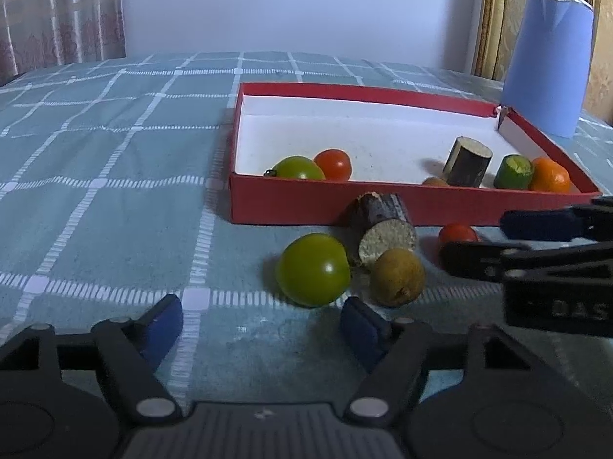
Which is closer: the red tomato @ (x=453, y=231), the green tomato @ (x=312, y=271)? green tomato
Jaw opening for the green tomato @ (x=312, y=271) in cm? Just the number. 3
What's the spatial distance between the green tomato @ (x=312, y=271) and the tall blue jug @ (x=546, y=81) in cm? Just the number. 52
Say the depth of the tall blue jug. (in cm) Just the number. 39
